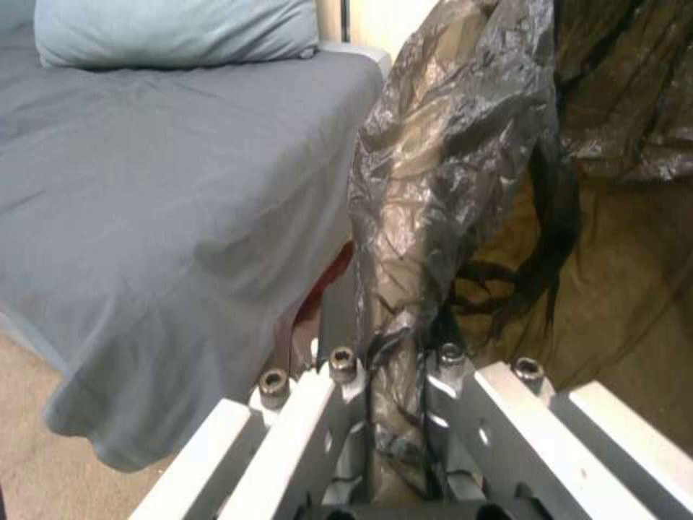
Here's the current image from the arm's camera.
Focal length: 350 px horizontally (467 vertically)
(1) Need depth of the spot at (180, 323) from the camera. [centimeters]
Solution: Relative to the camera, the spot at (180, 323) sits at a depth of 34.3 cm.
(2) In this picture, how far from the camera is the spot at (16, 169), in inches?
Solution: The distance between the lens and the spot at (16, 169) is 18.1 in.
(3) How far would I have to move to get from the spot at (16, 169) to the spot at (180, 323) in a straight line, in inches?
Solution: A straight line from the spot at (16, 169) to the spot at (180, 323) would be 12.8 in long.
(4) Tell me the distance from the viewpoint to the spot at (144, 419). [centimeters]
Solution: The estimated depth of the spot at (144, 419) from the camera is 34.2 cm.
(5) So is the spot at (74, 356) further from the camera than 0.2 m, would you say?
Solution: Yes
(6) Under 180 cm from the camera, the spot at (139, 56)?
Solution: Yes
